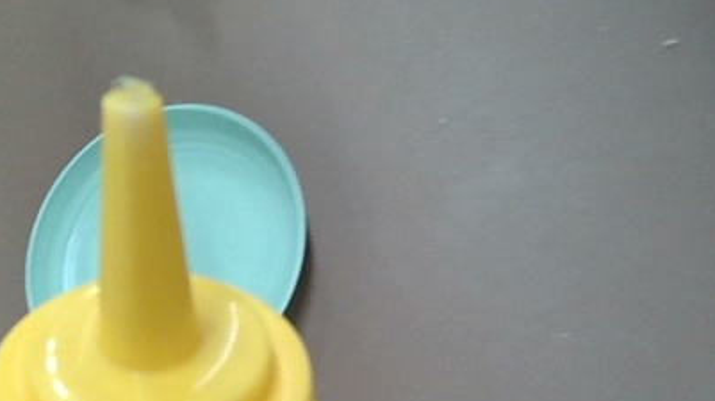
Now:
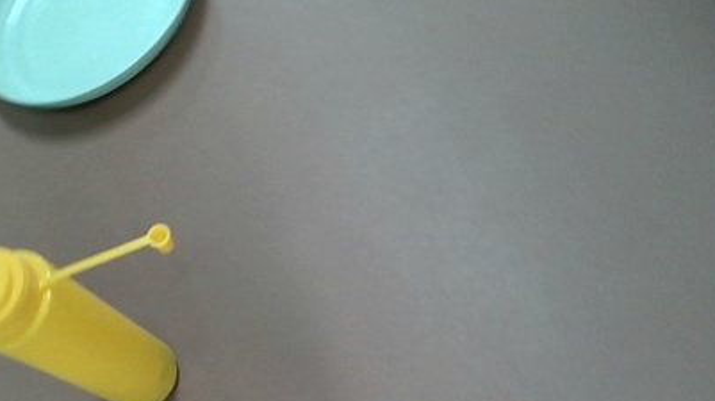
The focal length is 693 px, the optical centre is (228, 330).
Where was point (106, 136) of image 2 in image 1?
out of view
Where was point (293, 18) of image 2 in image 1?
[419, 331]
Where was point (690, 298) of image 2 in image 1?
out of view
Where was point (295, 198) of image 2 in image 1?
out of view
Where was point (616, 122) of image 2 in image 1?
out of view
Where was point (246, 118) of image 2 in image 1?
out of view
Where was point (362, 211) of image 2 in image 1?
out of view
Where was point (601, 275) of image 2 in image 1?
out of view
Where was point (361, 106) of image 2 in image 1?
out of view
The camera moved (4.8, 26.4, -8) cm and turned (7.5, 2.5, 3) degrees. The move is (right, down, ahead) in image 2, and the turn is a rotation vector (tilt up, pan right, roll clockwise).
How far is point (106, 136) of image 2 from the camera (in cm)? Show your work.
Match in image 1: out of view, so can't triangulate
Estimated depth: about 50.2 cm
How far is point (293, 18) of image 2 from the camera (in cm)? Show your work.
Match in image 1: (419, 331)
Lens distortion: small
With the camera's turn undone = (419, 331) rotated by (-7.5, -2.5, -3) degrees = (390, 412)
Disparity in y = 412 - 18 = 394 px
Pixels from centre = 412 - 330 = 82 px
Depth = (focal length * move down - pixels from centre * move ahead) / disparity = (693 * 26.4 - 82 * (-8)) / 394 = (18295.2 - (-656)) / 394 = 18951.2 / 394 = 48.1 cm
